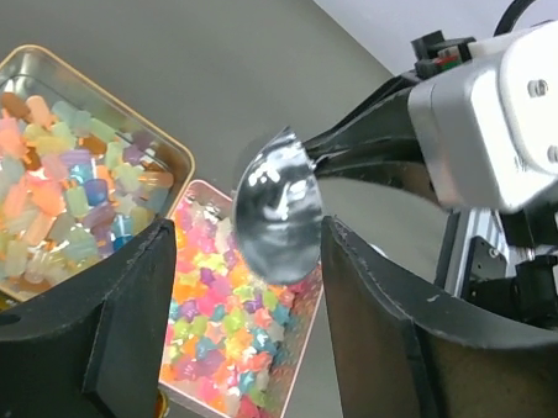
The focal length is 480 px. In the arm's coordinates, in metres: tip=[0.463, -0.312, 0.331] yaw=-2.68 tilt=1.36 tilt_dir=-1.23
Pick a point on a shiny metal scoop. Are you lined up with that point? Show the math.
Shiny metal scoop: pixel (279, 210)
Going straight down, the gripper lands at: (73, 333)
Gap right in the image ≈ 0.054 m
Gap up in the image ≈ 0.038 m
Image right, in the arm's axes = (cos(yaw), sin(yaw)) = (cos(-2.68), sin(-2.68)) = (-0.895, -0.445)
Image up, in the arm's axes = (-sin(yaw), cos(yaw)) = (0.445, -0.895)
Move = gap right × image right + gap up × image up = 0.054 × (-0.895, -0.445) + 0.038 × (0.445, -0.895) = (-0.031, -0.058) m
New position = tip + move = (0.463, -0.312) + (-0.031, -0.058) = (0.432, -0.370) m
Distance to move = √((-0.031)² + (-0.058)²) = 0.066 m
Lined up (within 0.02 m)? 0.066 ≥ 0.02, so no
